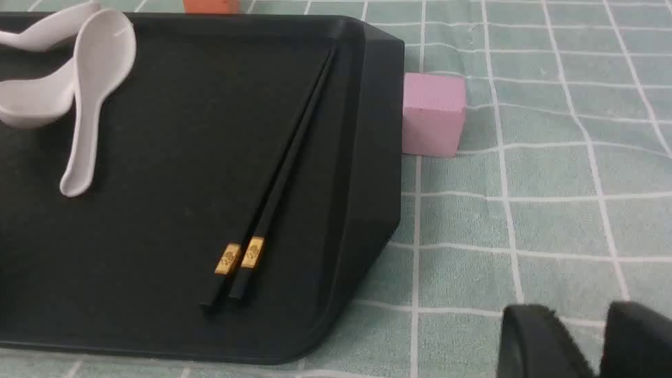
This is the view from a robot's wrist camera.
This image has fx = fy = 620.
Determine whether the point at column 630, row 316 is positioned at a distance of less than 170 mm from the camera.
yes
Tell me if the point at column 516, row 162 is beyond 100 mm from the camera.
yes
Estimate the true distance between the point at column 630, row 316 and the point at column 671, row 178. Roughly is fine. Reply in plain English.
A straight line from the point at column 630, row 316 to the point at column 671, row 178 would be 264 mm long.
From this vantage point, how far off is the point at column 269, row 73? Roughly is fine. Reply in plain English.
The z-distance from the camera to the point at column 269, row 73 is 434 mm.
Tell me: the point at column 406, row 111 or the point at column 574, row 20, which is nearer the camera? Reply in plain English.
The point at column 406, row 111 and the point at column 574, row 20 differ in depth, and the closer of them is the point at column 406, row 111.
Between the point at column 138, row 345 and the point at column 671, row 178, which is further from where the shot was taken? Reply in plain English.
Between the point at column 138, row 345 and the point at column 671, row 178, the one that lies farther from the camera is the point at column 671, row 178.
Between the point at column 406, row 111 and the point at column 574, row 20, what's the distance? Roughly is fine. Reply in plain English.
In the real scene, the point at column 406, row 111 and the point at column 574, row 20 are separated by 206 mm, point to point.
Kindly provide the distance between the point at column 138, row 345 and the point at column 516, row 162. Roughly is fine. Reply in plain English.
The 3D distance between the point at column 138, row 345 and the point at column 516, row 162 comes to 220 mm.
